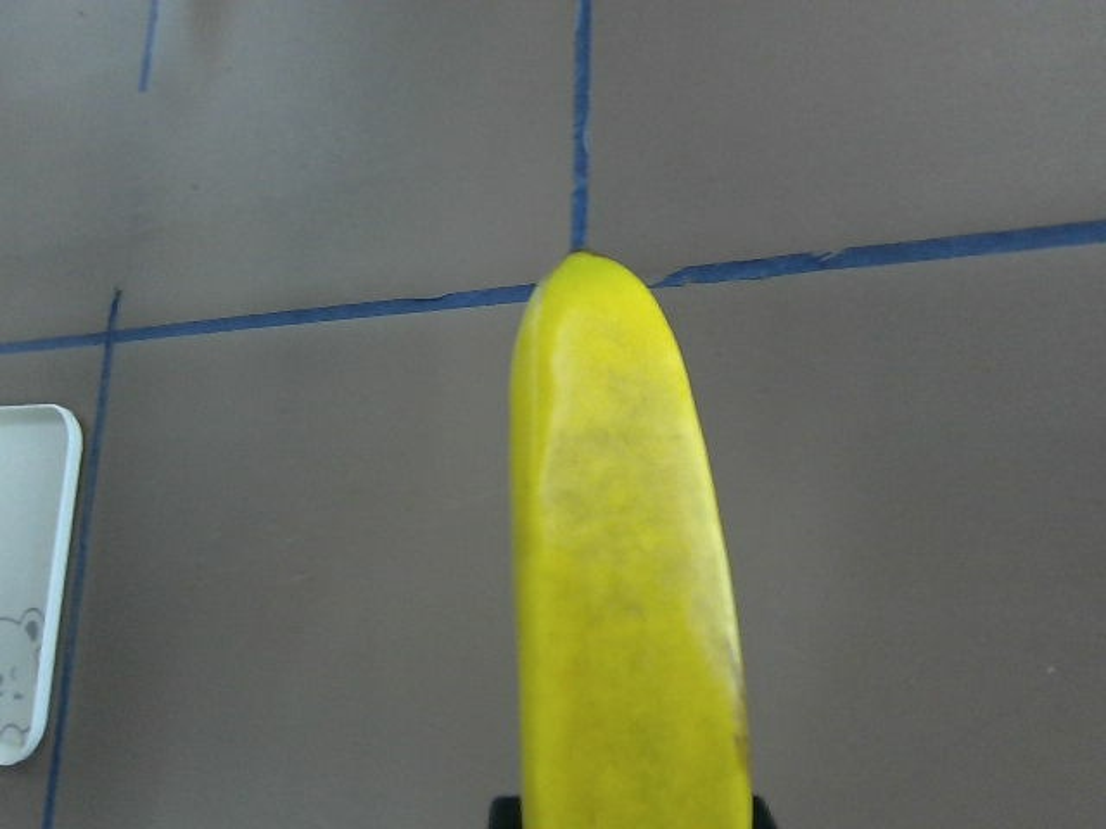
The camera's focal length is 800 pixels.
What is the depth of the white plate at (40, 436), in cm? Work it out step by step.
Actual span ≈ 25.2 cm
Edges: (40, 406), (40, 738)
Span in the image = 738 - 406 = 332 px
Depth = focal length × actual span / span in the image = 800 × 25.2 / 332 = 60.7 cm
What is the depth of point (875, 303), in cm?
36.8
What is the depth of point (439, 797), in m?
0.429
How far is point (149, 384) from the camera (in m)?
0.591
